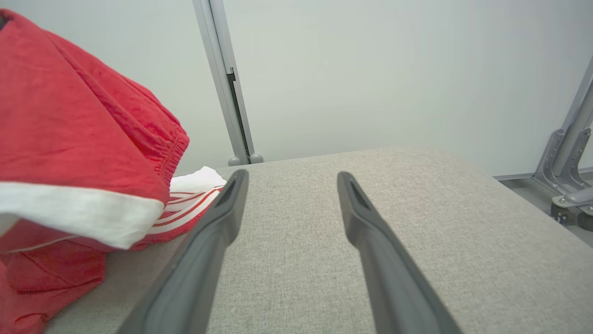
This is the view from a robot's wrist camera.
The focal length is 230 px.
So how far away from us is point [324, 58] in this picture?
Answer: Approximately 58.4 cm.
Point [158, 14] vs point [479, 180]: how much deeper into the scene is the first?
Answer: It's 22.2 cm deeper.
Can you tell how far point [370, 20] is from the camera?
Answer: Roughly 54.3 cm from the viewpoint.
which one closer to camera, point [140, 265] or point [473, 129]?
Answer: Point [140, 265] is in front.
